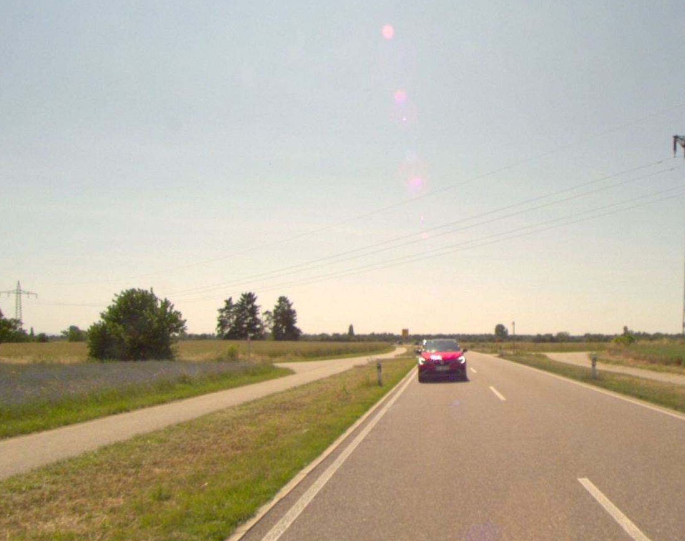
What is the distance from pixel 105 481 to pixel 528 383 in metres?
14.5

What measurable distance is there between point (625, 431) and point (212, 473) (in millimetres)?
6476

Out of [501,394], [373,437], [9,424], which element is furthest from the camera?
[501,394]

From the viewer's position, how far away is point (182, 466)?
8.41m

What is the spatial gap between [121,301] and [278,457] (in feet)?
160

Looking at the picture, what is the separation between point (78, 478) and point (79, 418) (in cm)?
674

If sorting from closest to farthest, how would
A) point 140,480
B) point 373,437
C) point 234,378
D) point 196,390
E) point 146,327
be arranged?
point 140,480
point 373,437
point 196,390
point 234,378
point 146,327

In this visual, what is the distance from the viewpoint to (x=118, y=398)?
1746cm

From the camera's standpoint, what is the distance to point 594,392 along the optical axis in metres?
14.8

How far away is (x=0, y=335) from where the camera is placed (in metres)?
48.5

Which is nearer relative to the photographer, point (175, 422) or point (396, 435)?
point (396, 435)

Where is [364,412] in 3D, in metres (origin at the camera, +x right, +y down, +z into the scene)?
(0.57, 3.21, 12.69)

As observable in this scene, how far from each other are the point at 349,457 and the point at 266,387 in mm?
15914

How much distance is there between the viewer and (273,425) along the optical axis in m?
11.9

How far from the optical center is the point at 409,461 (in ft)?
24.7

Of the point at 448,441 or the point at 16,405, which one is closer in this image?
the point at 448,441

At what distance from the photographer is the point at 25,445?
11.7 meters

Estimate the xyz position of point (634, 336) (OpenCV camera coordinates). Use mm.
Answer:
(30134, 6537, 53873)

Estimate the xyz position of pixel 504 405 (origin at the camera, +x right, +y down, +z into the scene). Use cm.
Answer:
(394, 323, 1301)

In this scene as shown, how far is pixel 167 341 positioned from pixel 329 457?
47.9 m

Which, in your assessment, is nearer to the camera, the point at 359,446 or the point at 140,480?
the point at 140,480

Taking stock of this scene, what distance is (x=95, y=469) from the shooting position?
28.1 ft

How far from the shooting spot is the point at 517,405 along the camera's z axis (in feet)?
42.4
